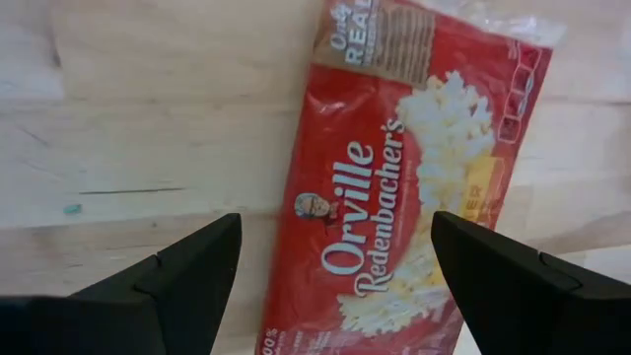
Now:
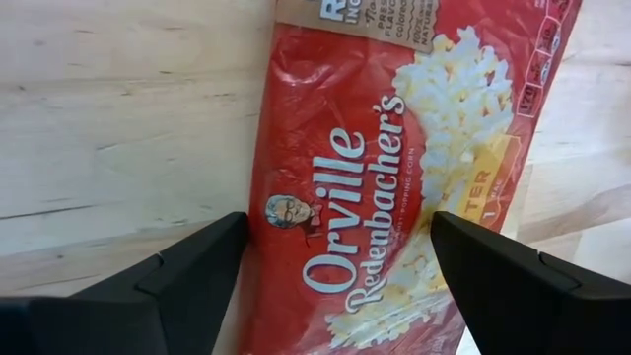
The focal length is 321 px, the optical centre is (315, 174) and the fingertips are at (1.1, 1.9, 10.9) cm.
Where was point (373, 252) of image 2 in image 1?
[378, 243]
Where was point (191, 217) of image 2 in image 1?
[249, 204]
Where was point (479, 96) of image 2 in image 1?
[464, 123]
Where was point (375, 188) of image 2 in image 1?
[380, 190]
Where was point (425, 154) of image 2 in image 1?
[421, 165]
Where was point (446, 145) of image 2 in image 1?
[438, 159]
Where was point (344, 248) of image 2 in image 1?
[355, 238]
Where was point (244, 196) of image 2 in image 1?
[281, 192]
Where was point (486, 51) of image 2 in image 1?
[469, 90]
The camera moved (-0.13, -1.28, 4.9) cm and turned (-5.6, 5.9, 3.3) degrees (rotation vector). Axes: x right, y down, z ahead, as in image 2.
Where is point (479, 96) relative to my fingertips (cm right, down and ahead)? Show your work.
Same point in image 1: (464, 123)
Lens distortion: small
Corrected for the turn = (464, 123) rotated by (5.6, -5.9, -3.3) degrees = (424, 86)
Disparity in x = 424 - 479 = -55 px
Pixels from centre = 424 - 315 = 109 px
Depth = (focal length × move right - pixels from centre × move ahead) / disparity = (321 × (-0.13) - 109 × 4.9) / (-55) = (-41.73 - 534.1) / (-55) = -575.83 / (-55) = 10.5 cm
Right of the camera = (x - centre x) × depth / focal length = (479 - 315) × 10.5 / 321 = 5.4 cm
Down from the camera = (y - centre y) × depth / focal length = (96 - 174) × 10.5 / 321 = -2.6 cm
Offset = (right, down, depth) - fingertips = (5.4, -2.6, 10.5) - (1.1, 1.9, 10.9) = (4.3, -4.5, -0.4) cm
Is that point where the fingertips would close? no
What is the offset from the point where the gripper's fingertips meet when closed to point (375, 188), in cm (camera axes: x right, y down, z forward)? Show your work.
Same point in image 1: (380, 190)
Lens distortion: small
Corrected for the turn = (380, 190) rotated by (5.6, -5.9, -3.3) degrees = (346, 156)
Disparity in y = 156 - 188 = -32 px
Pixels from centre = 156 - 174 = -18 px
Depth = (focal length × move down - pixels from centre × move ahead) / disparity = (321 × (-1.28) - (-18) × 4.9) / (-32) = (-410.88 - (-88.2)) / (-32) = -322.68 / (-32) = 10.1 cm
Right of the camera = (x - centre x) × depth / focal length = (375 - 315) × 10.1 / 321 = 1.9 cm
Down from the camera = (y - centre y) × depth / focal length = (188 - 174) × 10.1 / 321 = 0.4 cm
Offset = (right, down, depth) - fingertips = (1.9, 0.4, 10.1) - (1.1, 1.9, 10.9) = (0.8, -1.5, -0.8) cm
Is that point where the fingertips would close? maybe
